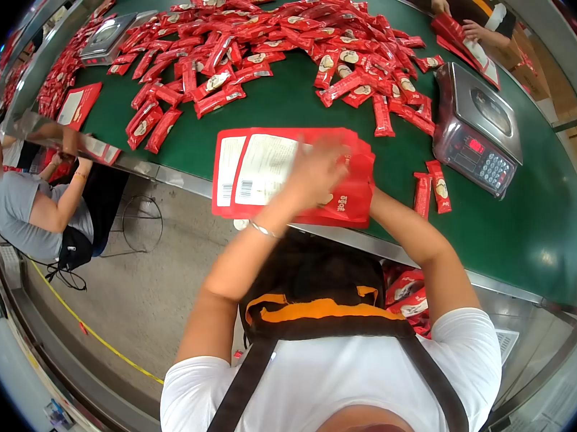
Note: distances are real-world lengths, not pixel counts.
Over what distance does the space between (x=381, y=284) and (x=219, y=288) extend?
438mm

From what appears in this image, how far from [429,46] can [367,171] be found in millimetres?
625

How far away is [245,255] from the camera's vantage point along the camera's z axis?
0.351m

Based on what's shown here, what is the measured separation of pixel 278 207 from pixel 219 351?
238 millimetres

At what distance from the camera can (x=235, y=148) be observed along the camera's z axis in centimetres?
47.8

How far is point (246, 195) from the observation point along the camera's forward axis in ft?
1.479

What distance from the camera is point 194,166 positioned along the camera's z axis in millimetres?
502

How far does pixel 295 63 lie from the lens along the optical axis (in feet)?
1.660

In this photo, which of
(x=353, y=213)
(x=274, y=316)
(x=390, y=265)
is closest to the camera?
(x=274, y=316)

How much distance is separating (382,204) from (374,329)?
225 mm

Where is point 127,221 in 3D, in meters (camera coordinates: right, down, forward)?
(-1.030, 0.034, 1.144)

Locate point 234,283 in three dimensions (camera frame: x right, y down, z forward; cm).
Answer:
(-8.8, 11.0, 34.3)

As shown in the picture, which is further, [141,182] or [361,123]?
[141,182]

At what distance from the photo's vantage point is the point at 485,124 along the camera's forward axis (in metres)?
0.375

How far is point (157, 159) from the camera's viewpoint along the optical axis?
504mm

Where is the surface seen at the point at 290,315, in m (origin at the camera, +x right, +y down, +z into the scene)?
(0.002, 0.140, 0.289)

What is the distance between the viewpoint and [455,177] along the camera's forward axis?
0.495 m

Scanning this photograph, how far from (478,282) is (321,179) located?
2.077 ft

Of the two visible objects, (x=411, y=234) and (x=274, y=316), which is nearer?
(x=274, y=316)

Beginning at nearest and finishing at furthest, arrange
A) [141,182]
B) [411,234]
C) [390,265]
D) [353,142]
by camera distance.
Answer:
[411,234], [353,142], [390,265], [141,182]

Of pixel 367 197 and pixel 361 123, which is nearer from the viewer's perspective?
pixel 367 197

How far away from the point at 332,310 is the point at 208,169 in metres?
0.413

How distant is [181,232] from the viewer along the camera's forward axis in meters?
1.136
